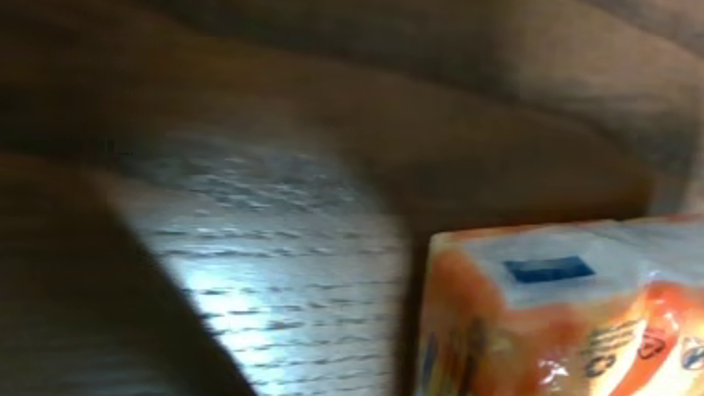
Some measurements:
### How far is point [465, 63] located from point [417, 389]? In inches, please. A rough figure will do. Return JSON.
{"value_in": 2}

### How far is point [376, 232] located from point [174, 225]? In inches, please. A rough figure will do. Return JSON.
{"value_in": 1}

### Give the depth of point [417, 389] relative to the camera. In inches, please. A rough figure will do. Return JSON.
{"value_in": 4}

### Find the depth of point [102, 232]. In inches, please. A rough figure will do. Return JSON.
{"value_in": 3}

